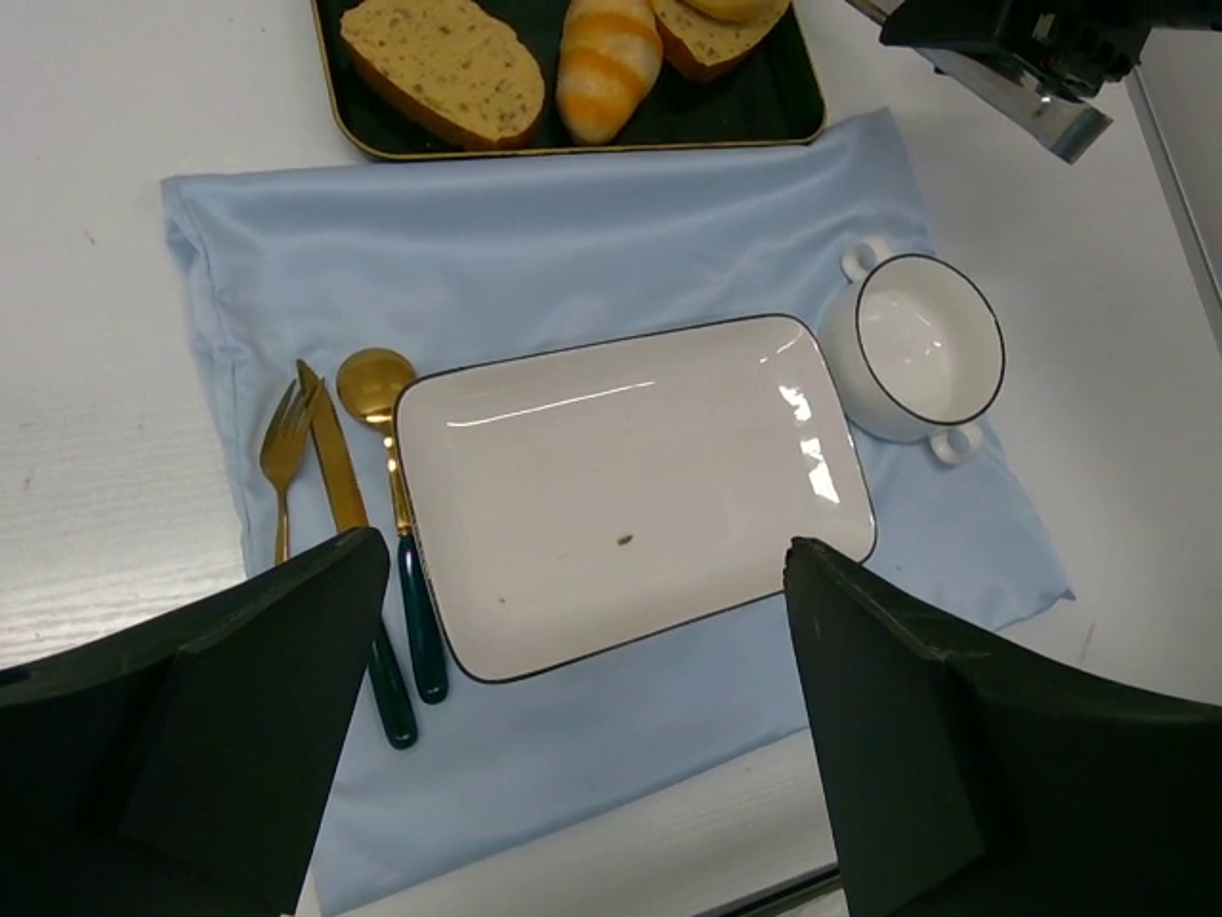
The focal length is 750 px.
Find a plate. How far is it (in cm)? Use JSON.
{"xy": [617, 491], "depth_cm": 40.3}
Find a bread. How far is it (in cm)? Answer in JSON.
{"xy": [608, 46], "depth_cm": 43.5}
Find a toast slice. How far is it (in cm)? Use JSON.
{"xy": [707, 48], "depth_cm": 46.9}
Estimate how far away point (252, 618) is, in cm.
9.5
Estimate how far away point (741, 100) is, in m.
0.50
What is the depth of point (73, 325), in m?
0.35
